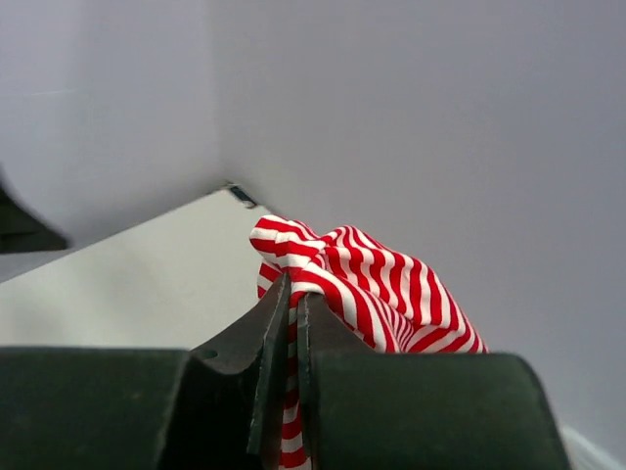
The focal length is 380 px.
Range to point (183, 110), in inches?
36.0 inches
quick check: point (497, 30) or point (155, 65) closer to cam?
point (497, 30)
Distance of point (269, 295) from the lens, in inches?
4.6 inches
depth from camera for point (116, 168)
In inches, please.
34.6 inches
Give the depth of point (357, 101) relative to the camera. In inches, please.
24.0 inches
Tell me how far into the scene point (469, 253) sits, measured from the camera. In inches, please.
23.0 inches
